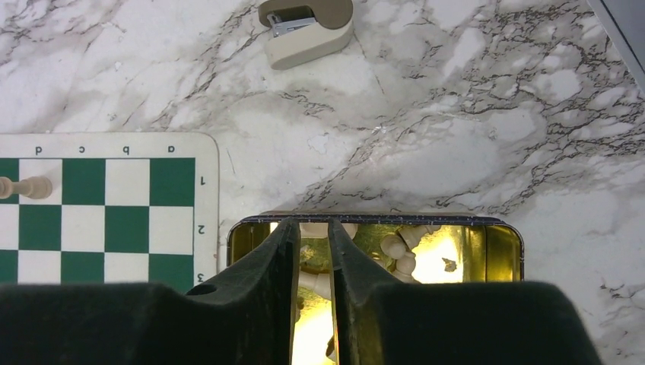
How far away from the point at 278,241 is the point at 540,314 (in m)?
0.089

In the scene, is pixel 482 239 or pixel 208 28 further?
pixel 208 28

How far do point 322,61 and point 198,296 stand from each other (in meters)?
0.214

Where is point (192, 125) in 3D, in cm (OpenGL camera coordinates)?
(-10.1, 4.6, -25.4)

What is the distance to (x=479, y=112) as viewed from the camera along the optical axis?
0.236 meters

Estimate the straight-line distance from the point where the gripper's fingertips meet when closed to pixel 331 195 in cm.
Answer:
9.7

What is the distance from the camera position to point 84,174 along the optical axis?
260 mm

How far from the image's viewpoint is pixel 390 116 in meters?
0.242

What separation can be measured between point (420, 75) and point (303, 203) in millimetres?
126

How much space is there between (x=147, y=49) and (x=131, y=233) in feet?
0.475

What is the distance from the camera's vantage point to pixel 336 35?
0.222m

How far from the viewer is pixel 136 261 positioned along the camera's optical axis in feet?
0.841

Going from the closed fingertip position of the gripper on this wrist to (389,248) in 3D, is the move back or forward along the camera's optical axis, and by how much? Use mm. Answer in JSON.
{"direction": "forward", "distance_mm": 72}

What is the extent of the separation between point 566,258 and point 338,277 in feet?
0.727

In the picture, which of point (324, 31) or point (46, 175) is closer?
point (324, 31)

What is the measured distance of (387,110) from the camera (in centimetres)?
24.2

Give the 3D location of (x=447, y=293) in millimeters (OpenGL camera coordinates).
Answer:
(12, -11, -33)

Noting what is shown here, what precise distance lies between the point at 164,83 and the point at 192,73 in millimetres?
23

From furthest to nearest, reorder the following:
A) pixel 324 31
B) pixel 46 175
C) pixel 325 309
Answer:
pixel 46 175
pixel 325 309
pixel 324 31

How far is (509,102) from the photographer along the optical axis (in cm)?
23.5

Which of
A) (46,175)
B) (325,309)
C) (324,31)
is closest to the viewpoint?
(324,31)

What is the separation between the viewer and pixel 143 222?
0.840 feet

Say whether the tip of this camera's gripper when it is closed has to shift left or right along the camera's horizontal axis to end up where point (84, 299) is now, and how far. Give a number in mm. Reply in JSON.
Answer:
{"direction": "left", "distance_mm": 19}

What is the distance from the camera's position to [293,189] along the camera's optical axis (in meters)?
0.247

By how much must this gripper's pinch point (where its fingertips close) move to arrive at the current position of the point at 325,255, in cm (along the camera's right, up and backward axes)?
(0.6, -3.3, -9.3)

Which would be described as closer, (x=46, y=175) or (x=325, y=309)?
(x=325, y=309)

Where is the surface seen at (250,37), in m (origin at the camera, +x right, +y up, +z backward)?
(-0.056, 0.112, -0.250)
